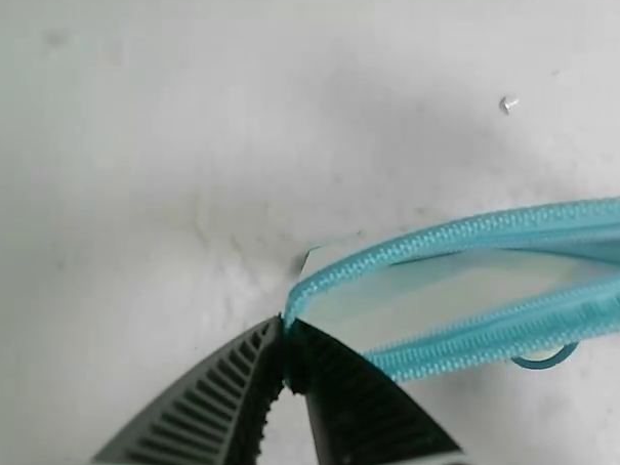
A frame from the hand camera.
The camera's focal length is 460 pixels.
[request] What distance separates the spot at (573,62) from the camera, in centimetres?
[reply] That's 31.5 cm.
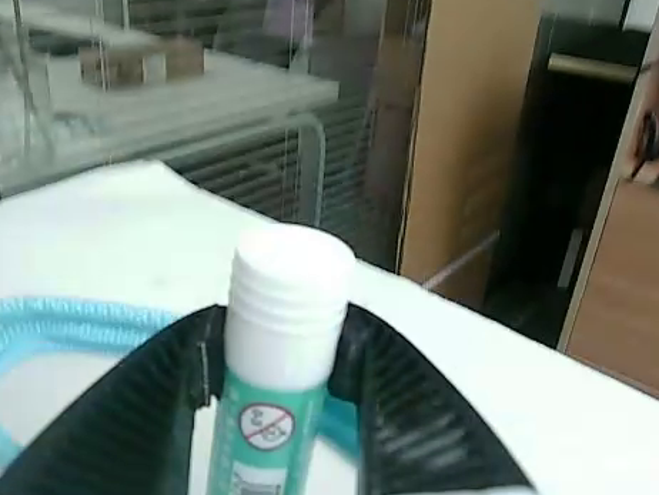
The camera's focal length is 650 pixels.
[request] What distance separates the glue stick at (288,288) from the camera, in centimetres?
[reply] That's 11.6 cm.
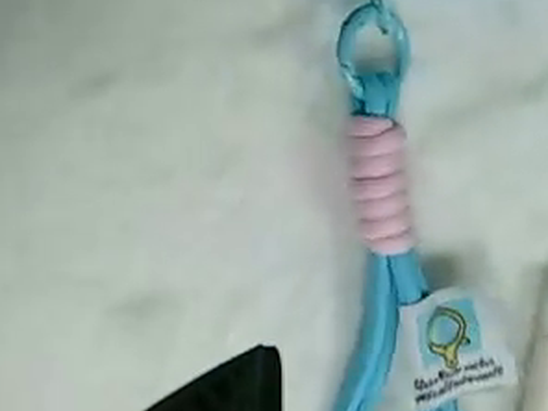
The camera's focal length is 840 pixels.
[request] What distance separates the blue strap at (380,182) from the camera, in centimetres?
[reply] That's 21.9 cm.
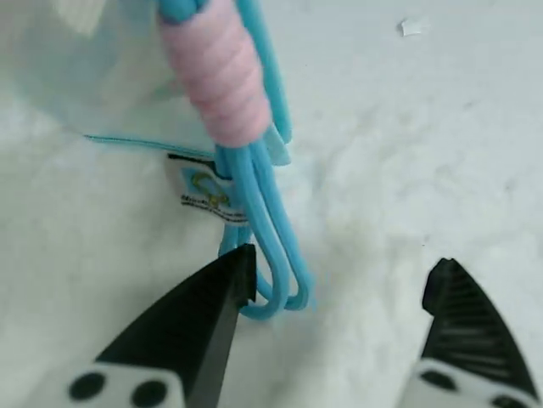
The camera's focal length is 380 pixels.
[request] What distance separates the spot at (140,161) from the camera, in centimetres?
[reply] That's 21.8 cm.
